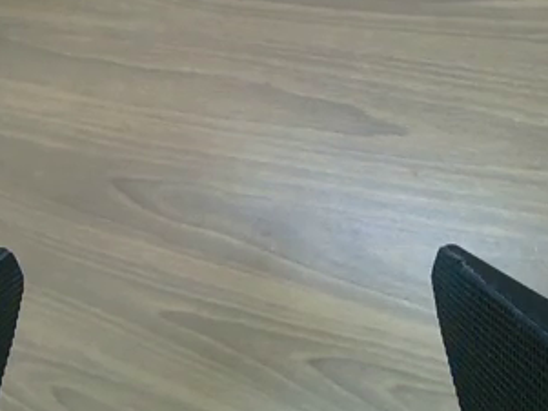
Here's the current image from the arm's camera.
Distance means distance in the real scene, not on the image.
* **the point at (166, 193) to the point at (406, 399) straight line:** 188 millimeters
* **the point at (48, 320) to the point at (161, 44) straight line:** 196 millimeters
* **the point at (91, 244) to the point at (283, 50) straight line:** 174 millimeters
* **the point at (283, 50) z distance from camera:** 425 millimeters
* **the point at (465, 268) or the point at (91, 244) farther away:** The point at (91, 244)
* **the point at (48, 320) depth value:** 464 millimeters
* **farther target (the point at (406, 399), the point at (161, 44)):** The point at (161, 44)
* **the point at (166, 193) camera depth:** 441 millimeters
